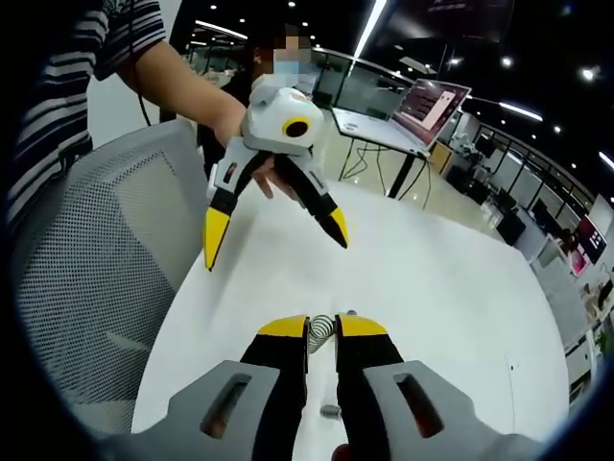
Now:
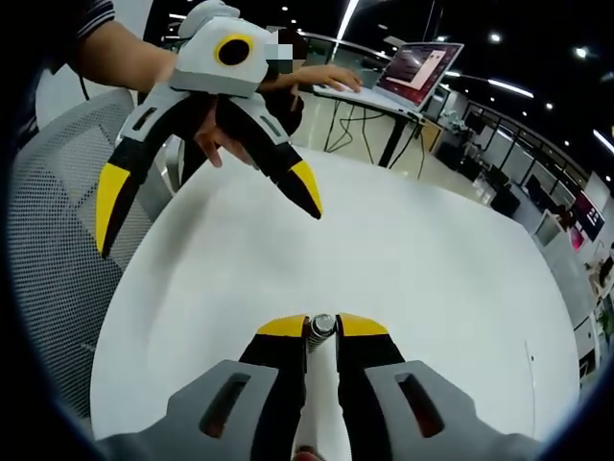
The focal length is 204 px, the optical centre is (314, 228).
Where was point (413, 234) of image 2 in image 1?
[413, 259]
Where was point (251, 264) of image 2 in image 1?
[293, 275]
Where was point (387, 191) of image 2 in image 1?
[394, 221]
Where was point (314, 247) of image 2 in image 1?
[337, 265]
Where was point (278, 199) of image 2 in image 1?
[309, 225]
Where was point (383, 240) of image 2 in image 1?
[388, 263]
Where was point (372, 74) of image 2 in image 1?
[387, 93]
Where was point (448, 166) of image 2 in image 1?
[457, 189]
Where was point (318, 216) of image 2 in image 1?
[345, 246]
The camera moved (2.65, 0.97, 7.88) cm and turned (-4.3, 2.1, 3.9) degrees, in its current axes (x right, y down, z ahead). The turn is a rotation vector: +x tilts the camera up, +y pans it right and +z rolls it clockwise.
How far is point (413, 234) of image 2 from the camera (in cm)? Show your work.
In image 1: (413, 259)
Lens distortion: too large to triangulate
Depth ≈ 28.9 cm
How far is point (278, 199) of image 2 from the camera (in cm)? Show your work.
In image 1: (309, 225)
Lens distortion: small
Corrected for the turn = (309, 225) rotated by (4.3, -2.1, -3.9) degrees = (301, 210)
Disparity in x = 301 - 278 = 23 px
Pixels from centre = 301 - 314 = -13 px
Depth = (focal length * move right - pixels from centre * move ahead) / disparity = (204 * 2.65 - (-13) * 7.88) / 23 = (540.6 - (-102.44)) / 23 = 643.04 / 23 = 28.0 cm
